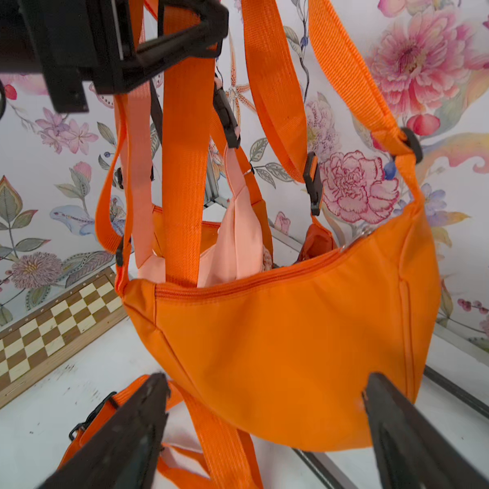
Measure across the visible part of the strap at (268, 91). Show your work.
True span ≈ 4.5 cm
Edges: (252, 96), (299, 84)
Span in pixels = sqrt((299 - 252)^2 + (96 - 84)^2) = 49 px
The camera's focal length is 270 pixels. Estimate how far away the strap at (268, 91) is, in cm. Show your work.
Distance from the camera = focal length * true span / span in pixels = 270 * 4.5 / 49 = 24.8 cm
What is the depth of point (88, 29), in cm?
11.4
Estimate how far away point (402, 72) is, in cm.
33.9
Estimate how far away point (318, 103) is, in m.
0.44
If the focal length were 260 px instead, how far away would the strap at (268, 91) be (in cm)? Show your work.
Distance from the camera = focal length * true span / span in pixels = 260 * 4.5 / 49 = 23.9 cm
